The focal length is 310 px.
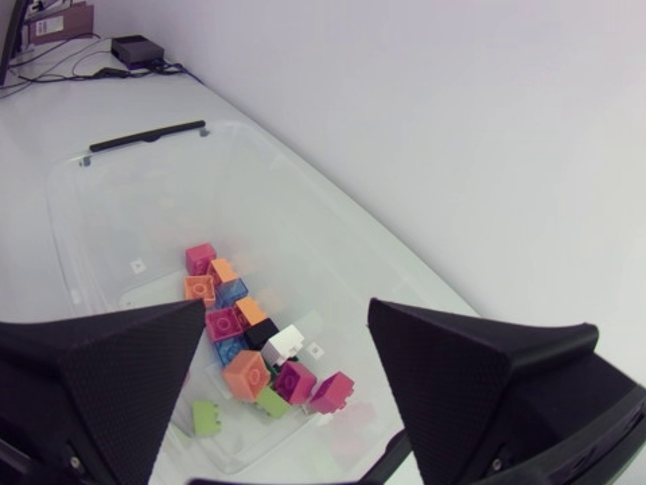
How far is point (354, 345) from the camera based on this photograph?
27.1cm

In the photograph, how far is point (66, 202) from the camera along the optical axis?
0.475 ft

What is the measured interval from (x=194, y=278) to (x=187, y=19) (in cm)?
79.1

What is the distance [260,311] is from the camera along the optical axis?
0.31 metres

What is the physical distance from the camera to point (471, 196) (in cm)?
43.0

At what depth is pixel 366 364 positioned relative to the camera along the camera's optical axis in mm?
270

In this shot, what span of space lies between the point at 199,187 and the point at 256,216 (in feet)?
0.21

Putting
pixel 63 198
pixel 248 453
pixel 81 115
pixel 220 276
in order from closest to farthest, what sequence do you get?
pixel 63 198 → pixel 248 453 → pixel 220 276 → pixel 81 115

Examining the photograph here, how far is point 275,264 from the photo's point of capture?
29.8 centimetres

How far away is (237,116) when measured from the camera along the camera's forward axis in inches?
24.88

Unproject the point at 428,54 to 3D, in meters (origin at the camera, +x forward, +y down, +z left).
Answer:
(0.374, -0.273, -0.165)

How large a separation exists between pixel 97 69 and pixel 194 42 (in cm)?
31.6

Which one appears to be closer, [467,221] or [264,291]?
[264,291]

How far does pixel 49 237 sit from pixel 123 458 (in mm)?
395

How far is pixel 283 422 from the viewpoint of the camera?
27.0 cm

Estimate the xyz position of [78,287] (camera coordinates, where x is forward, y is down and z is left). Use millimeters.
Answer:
(121, 26, 125)

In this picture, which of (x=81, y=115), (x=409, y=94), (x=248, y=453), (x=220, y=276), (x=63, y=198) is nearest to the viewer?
(x=63, y=198)

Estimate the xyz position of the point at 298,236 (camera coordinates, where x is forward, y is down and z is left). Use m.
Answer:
(0.266, -0.005, 0.022)

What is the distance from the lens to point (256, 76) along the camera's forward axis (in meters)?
0.59

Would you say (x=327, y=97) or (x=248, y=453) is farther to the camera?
(x=327, y=97)

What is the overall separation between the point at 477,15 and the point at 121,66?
918 mm

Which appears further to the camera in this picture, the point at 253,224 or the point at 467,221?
the point at 467,221

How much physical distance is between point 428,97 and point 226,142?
1.028 feet
